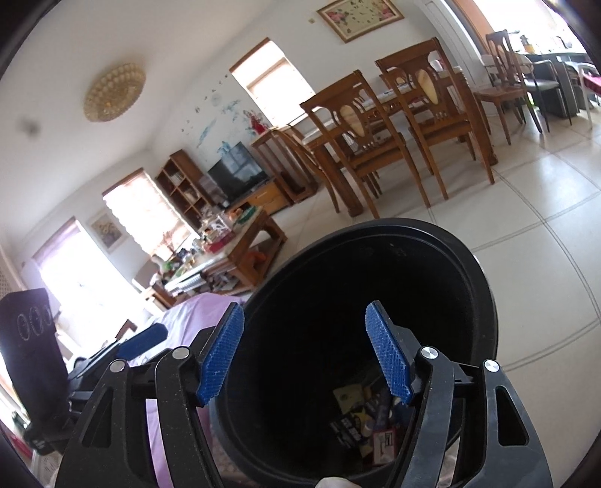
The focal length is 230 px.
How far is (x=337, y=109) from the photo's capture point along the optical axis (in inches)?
46.98

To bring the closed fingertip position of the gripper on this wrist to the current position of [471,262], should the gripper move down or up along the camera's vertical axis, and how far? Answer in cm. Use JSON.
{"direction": "up", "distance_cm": 2.8}

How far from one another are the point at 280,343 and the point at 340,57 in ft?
11.271

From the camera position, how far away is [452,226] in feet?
3.774

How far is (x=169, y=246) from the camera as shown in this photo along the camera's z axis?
12.072 feet

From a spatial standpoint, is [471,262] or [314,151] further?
[314,151]

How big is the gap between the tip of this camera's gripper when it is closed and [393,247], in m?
0.161

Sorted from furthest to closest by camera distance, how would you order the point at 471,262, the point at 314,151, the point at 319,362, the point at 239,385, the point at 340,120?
1. the point at 314,151
2. the point at 340,120
3. the point at 319,362
4. the point at 239,385
5. the point at 471,262

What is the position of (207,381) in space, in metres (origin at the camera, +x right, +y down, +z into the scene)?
(-0.033, 0.046, 0.069)

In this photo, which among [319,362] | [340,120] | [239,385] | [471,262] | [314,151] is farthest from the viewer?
[314,151]

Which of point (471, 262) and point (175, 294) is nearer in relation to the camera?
point (471, 262)

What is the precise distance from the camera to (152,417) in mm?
220

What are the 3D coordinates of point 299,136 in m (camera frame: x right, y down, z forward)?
(-0.017, -1.157, 2.143)

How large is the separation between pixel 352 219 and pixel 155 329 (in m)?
1.909

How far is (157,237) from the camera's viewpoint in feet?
12.048

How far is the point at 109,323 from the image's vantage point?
2.517 metres

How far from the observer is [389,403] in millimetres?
280

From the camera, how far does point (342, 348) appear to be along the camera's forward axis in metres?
0.354

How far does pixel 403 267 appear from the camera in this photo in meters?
0.248

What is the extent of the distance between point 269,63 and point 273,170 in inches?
67.43

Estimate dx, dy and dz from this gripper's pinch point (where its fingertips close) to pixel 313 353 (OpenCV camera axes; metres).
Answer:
(0.018, 0.118, 0.202)

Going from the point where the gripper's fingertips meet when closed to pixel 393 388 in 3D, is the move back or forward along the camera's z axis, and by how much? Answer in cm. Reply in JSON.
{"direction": "back", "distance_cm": 5.8}

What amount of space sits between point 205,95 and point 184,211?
7.565 feet

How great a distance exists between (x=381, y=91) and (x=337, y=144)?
2.035 metres

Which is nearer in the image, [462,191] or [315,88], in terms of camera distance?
[462,191]

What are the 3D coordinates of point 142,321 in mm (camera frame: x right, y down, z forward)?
(-2533, 1118, 2982)

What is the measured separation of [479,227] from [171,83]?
4160mm
